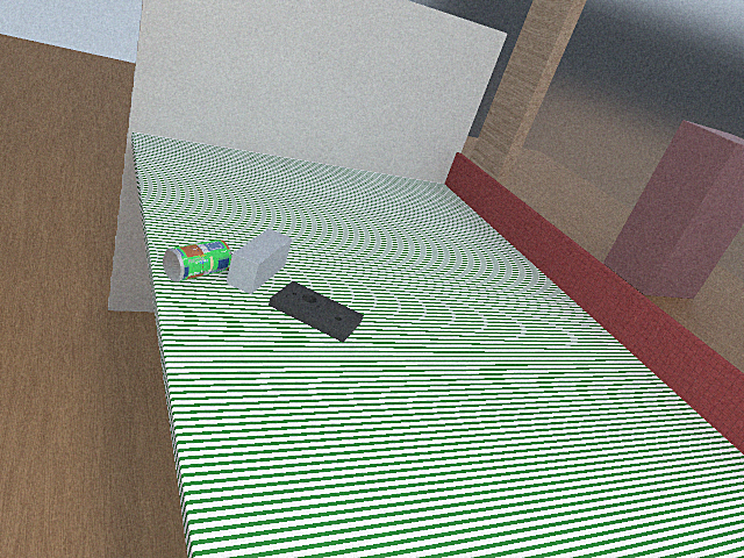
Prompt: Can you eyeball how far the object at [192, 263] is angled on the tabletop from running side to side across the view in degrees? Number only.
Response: 50

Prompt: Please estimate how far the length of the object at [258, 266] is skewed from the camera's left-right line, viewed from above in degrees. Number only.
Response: 73

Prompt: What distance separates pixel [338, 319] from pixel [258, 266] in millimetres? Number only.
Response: 188

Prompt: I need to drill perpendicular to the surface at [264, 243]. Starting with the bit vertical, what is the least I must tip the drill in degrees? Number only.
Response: 0

